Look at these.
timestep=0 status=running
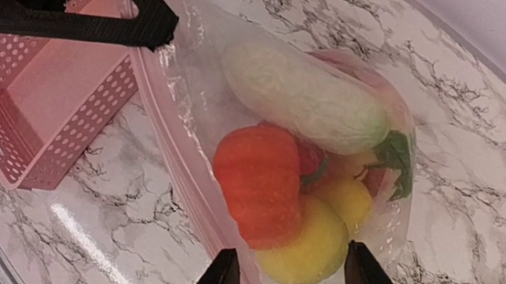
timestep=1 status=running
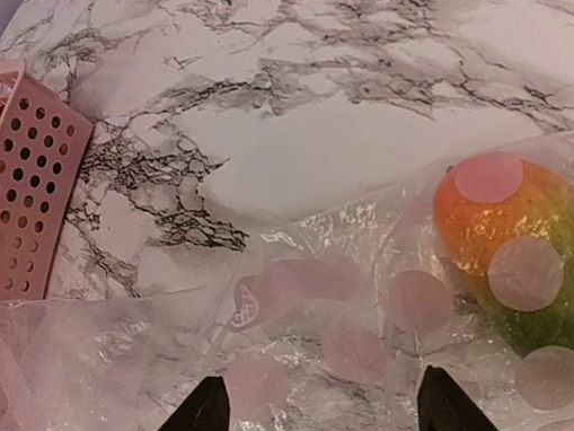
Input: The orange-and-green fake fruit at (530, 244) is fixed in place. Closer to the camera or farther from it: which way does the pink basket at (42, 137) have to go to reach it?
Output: Closer
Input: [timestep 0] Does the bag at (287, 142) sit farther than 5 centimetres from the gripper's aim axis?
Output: No
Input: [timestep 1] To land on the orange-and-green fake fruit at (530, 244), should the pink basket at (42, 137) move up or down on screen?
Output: Down
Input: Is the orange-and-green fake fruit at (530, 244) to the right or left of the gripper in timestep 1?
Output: Right
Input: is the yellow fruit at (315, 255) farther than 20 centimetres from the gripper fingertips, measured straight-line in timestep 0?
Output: No
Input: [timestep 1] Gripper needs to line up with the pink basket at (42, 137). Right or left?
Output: Left
